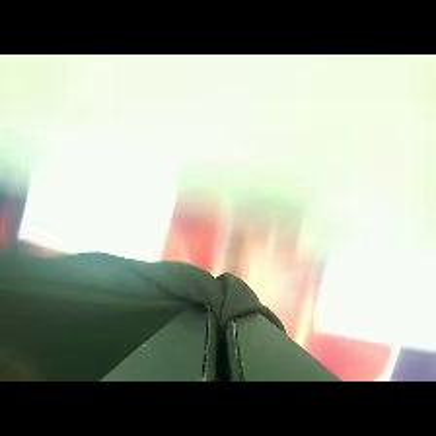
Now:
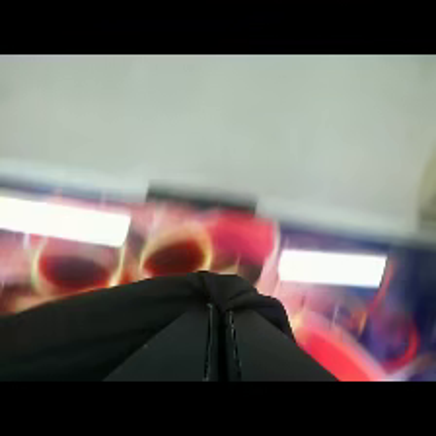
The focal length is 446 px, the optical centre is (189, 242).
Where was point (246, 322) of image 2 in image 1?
on the gripper
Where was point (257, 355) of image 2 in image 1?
on the gripper
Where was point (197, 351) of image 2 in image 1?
on the gripper
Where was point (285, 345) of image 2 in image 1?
on the gripper
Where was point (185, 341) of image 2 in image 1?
on the gripper
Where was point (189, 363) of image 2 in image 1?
on the gripper
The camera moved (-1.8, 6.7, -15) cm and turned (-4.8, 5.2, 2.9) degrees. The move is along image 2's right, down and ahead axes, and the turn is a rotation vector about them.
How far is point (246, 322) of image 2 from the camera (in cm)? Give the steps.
Match in image 1: it moves with the camera, so can't triangulate
Depth by eye ≈ 13.5 cm
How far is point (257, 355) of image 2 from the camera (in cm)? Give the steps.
Match in image 1: it moves with the camera, so can't triangulate
Depth by eye ≈ 11.3 cm
